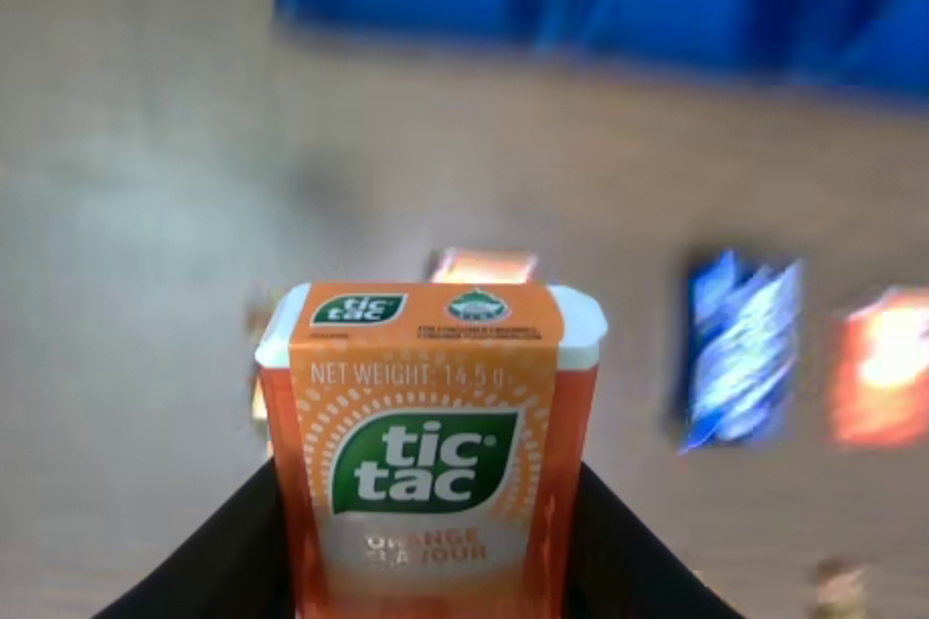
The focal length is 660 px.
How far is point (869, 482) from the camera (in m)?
0.306
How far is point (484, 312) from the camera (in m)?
0.074
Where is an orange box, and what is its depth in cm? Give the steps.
Pixel: (432, 375)
Endpoints: (276, 451), (579, 451)
Span in pixels = 579 - 276 = 303 px
Actual span: about 3.4 cm
Depth = focal length * actual span / span in pixels = 660 * 3.4 / 303 = 7.4 cm
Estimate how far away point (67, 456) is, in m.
0.252
